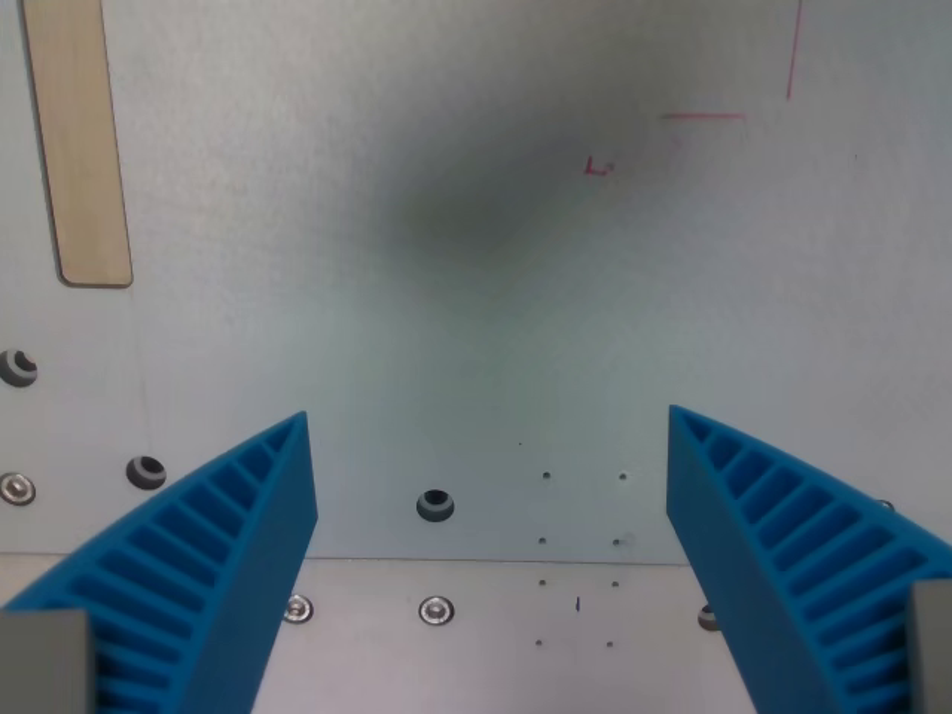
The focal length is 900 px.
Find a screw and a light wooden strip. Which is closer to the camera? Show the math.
Screw: pixel (435, 612), depth ≈ 43.8 cm
Light wooden strip: pixel (81, 142), depth ≈ 36.3 cm
Compare the depths: 36.3 < 43.8
Answer: light wooden strip
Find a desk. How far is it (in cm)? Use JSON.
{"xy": [445, 327], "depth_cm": 39.4}
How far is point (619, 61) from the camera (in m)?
0.353
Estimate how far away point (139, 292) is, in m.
0.386
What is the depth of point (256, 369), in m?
0.400
